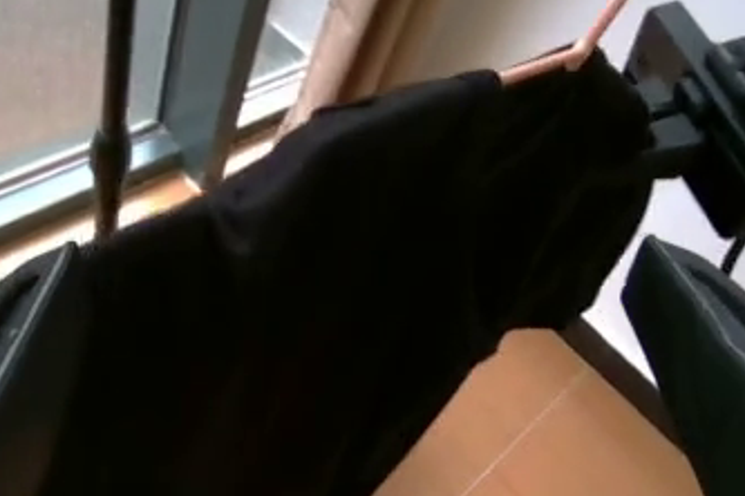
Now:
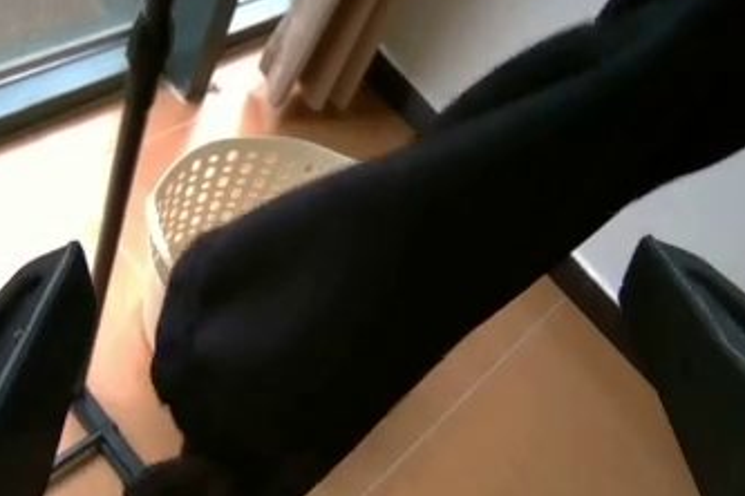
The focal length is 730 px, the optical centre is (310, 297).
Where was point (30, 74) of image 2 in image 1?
[53, 174]
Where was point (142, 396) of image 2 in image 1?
hidden
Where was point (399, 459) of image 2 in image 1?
out of view
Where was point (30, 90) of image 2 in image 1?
[53, 188]
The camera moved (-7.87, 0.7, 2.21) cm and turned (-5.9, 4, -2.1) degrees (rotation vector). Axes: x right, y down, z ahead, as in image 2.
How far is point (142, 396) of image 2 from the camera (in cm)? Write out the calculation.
In image 1: hidden, so can't triangulate
Depth ≈ 124.5 cm
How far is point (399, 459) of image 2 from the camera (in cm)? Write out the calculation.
In image 1: out of view, so can't triangulate
Depth ≈ 134.3 cm
